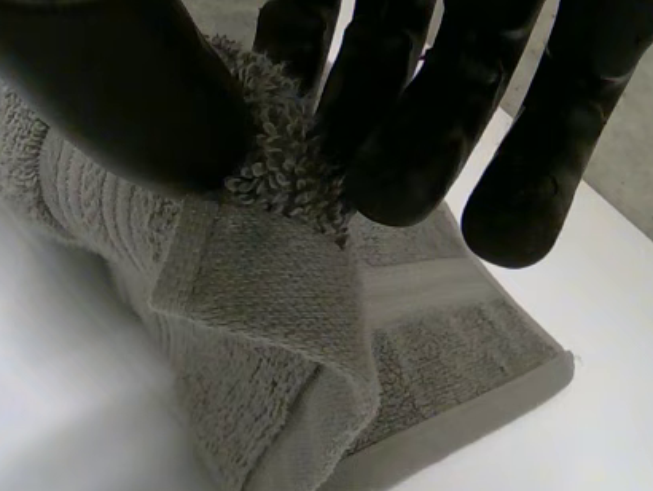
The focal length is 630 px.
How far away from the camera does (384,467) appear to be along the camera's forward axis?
0.259 meters

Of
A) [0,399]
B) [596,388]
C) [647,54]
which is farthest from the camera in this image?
[647,54]

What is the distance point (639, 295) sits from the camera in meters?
0.519

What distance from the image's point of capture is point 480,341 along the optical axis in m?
0.346

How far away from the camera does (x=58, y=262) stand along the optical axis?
24.7 cm

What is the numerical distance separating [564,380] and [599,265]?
0.183 meters

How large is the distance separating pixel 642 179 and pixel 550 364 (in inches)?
13.29

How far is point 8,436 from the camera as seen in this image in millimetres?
194

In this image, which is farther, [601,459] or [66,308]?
[601,459]

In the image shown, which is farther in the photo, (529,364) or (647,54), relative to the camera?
(647,54)

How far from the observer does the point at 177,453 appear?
0.218 m

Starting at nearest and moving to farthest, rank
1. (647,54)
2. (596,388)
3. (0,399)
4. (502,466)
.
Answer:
(0,399)
(502,466)
(596,388)
(647,54)

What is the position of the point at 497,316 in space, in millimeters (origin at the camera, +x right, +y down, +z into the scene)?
(100, 42, 368)

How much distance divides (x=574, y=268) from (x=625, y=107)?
0.711 feet

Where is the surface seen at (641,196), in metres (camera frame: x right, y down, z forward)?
(0.312, -0.048, 0.629)

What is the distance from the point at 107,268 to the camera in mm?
256

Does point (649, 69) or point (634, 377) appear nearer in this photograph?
point (634, 377)

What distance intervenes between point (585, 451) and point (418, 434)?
0.381 ft

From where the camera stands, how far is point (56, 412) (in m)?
0.207

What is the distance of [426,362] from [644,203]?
0.422 metres

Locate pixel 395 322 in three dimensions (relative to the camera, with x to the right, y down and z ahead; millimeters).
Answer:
(36, 40, 324)

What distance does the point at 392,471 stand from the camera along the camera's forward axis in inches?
10.26

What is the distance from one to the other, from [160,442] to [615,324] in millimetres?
362
